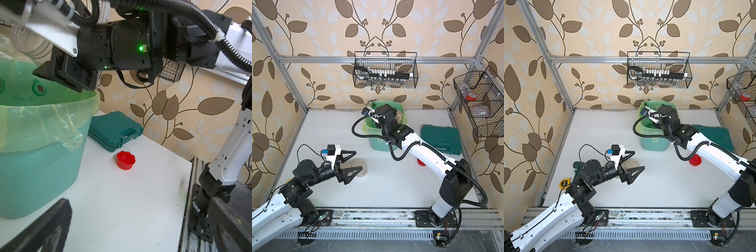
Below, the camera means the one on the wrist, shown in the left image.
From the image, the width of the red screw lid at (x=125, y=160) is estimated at 7.2 cm.
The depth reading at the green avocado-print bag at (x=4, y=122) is 18.0 cm.
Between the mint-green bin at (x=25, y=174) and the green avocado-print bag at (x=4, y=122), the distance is 11.0 cm.
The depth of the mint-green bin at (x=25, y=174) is 24.6 cm.
